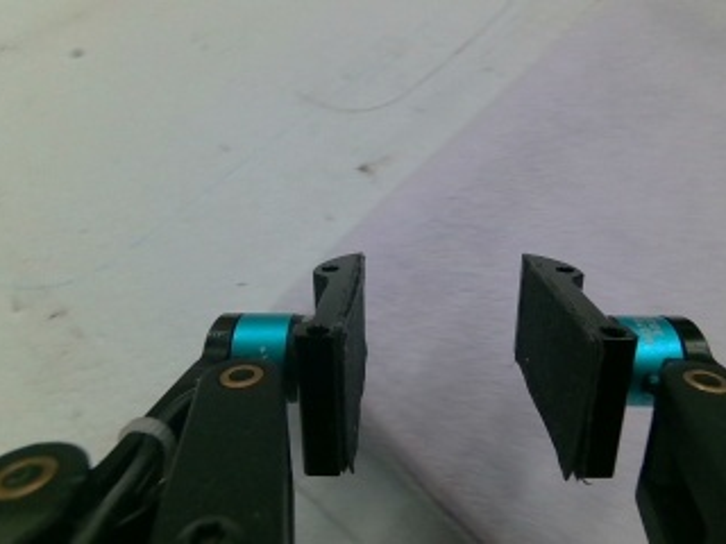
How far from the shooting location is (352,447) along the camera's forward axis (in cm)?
8.3

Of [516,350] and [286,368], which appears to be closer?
[286,368]

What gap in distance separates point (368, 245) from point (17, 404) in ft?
0.368

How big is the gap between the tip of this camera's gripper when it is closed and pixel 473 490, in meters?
0.052

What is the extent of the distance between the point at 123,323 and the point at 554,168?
16.2 cm

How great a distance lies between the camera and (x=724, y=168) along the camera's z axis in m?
0.187

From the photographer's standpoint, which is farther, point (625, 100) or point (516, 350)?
point (625, 100)

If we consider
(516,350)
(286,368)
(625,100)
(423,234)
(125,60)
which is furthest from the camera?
(125,60)

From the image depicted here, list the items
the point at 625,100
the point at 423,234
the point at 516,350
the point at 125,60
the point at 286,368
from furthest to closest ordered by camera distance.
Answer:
the point at 125,60, the point at 625,100, the point at 423,234, the point at 516,350, the point at 286,368

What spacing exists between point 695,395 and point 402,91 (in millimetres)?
182

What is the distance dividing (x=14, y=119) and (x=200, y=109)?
2.96 inches

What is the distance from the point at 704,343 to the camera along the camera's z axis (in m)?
0.075

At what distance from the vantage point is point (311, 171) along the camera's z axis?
19.0 cm

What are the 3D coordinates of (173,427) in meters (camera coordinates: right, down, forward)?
(-0.026, 0.022, 0.070)

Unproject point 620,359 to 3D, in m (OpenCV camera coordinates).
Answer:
(0.038, 0.013, 0.069)

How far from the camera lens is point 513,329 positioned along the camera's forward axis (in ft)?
0.494

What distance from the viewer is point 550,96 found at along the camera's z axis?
213mm

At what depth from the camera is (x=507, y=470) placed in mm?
128

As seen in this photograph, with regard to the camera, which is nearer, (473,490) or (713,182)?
(473,490)

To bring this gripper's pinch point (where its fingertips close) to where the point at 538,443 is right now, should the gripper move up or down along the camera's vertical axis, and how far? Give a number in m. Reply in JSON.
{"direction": "down", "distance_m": 0.039}

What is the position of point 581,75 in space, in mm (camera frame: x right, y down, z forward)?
(101, -91, 221)

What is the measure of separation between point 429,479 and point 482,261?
0.072m

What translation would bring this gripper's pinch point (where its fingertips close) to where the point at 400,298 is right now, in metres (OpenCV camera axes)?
(-0.005, 0.001, 0.046)

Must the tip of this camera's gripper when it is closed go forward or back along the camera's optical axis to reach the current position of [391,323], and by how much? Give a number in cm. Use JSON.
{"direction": "forward", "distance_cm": 4.1}

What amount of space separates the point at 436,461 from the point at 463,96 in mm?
155

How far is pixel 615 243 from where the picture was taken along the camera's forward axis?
16.8 cm

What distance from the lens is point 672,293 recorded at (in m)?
0.156
